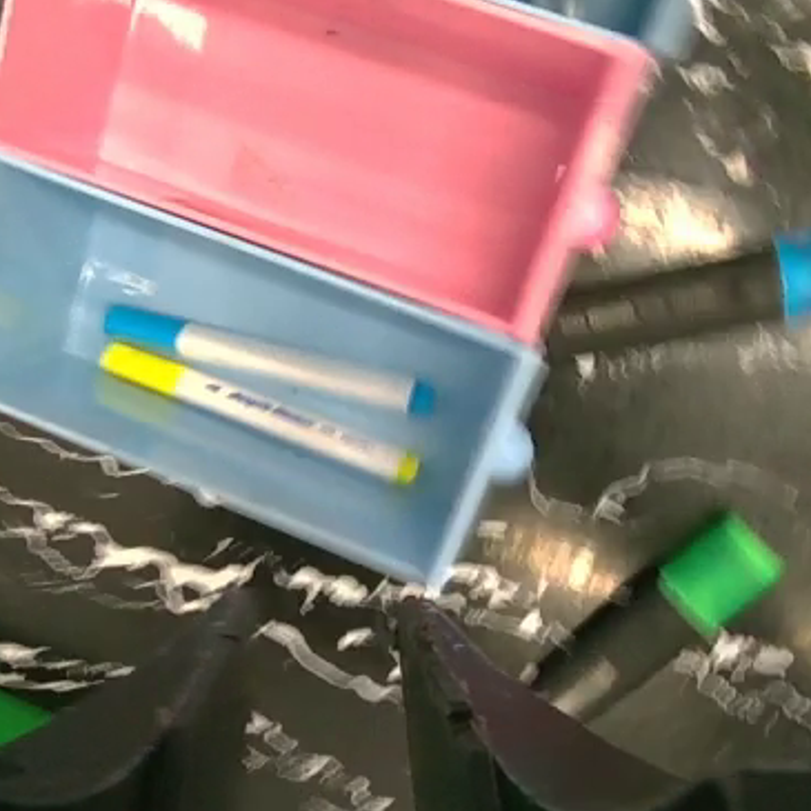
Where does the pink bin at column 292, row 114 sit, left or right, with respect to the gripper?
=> left
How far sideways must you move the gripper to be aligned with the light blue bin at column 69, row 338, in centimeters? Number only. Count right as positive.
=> -10.1
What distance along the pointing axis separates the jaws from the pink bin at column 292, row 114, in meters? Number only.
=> 0.207
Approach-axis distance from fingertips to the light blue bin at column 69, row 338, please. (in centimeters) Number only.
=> 17.7
